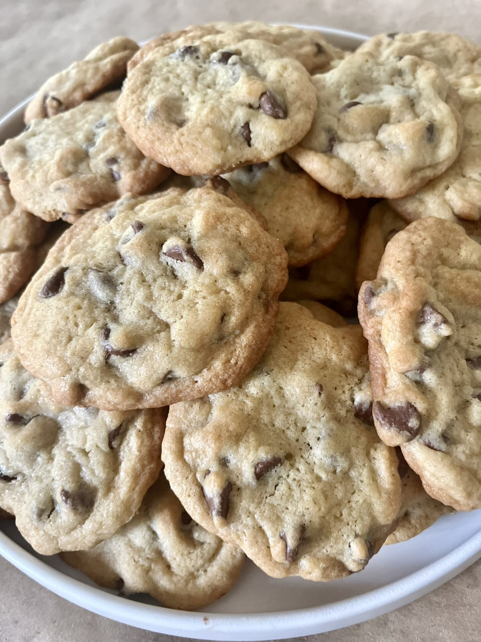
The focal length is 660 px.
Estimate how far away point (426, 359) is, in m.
0.168
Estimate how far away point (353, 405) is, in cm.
18.1
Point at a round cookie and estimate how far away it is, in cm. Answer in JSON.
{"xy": [289, 455], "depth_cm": 17.5}
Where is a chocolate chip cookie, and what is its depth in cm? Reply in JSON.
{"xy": [152, 301], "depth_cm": 17.5}
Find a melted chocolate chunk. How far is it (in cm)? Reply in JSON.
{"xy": [398, 418], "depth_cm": 16.4}
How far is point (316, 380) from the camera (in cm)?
18.1
